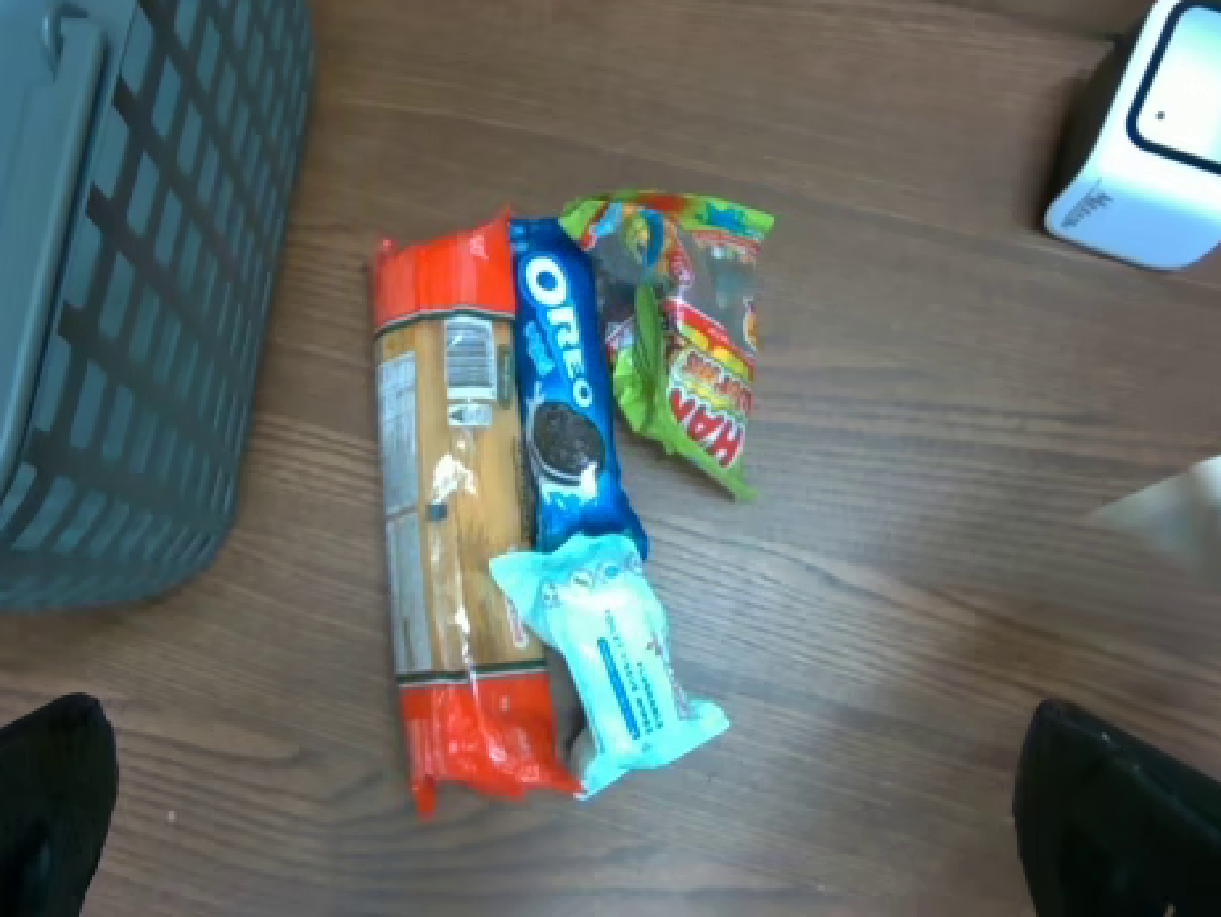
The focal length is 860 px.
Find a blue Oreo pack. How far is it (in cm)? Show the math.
Pixel: (561, 366)
Opposite edges: (551, 221), (591, 535)
Span in pixels = sqrt((591 - 551)**2 + (535 - 221)**2) = 317 px
Real span ~ 17.3 cm
Distance = focal length * real span / span in pixels = 860 * 17.3 / 317 = 46.9 cm
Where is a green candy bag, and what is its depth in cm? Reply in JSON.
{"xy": [672, 244], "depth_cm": 42.8}
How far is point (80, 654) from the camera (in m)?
0.444
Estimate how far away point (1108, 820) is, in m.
0.076
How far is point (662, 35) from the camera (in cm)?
54.5
